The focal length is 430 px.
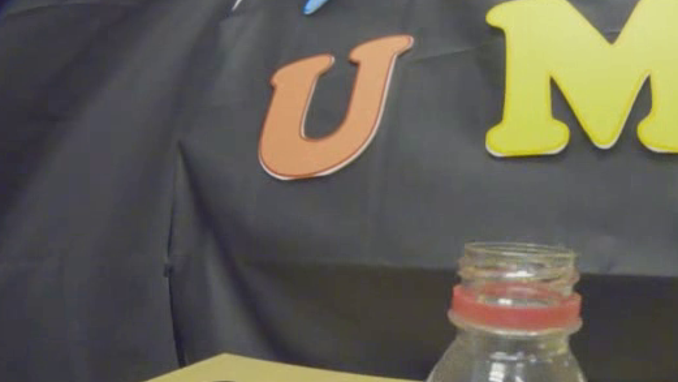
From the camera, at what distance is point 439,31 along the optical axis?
0.736 meters

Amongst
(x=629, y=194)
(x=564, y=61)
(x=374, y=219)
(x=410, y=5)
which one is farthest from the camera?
(x=410, y=5)

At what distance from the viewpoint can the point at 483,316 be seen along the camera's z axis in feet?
0.289

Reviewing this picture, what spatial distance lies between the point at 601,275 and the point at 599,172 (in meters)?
0.156

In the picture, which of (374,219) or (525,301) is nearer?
(525,301)

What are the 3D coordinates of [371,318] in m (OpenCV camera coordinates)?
(0.047, 0.218, 0.630)

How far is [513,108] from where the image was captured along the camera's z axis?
0.592 m

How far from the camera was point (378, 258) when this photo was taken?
2.122ft

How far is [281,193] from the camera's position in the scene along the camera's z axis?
0.795 m

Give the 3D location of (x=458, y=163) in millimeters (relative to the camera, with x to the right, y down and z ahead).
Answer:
(172, -49, 622)

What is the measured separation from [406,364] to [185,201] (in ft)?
2.012

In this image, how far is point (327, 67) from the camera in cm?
86.6

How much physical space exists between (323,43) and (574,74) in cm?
54.3

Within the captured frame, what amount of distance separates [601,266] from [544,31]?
1.384 ft

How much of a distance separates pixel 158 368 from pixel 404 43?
0.863 m

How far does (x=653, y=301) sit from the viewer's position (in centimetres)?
40.2

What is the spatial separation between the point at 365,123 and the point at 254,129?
0.911 ft

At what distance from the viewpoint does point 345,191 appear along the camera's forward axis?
0.724 metres

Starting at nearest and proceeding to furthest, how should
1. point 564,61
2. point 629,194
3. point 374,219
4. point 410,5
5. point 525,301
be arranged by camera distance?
point 525,301, point 629,194, point 564,61, point 374,219, point 410,5

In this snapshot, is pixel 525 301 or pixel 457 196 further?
pixel 457 196

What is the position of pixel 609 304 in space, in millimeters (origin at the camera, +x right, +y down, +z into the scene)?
(335, 147, 438)

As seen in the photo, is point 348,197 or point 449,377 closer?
point 449,377

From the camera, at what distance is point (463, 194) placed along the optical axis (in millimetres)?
603
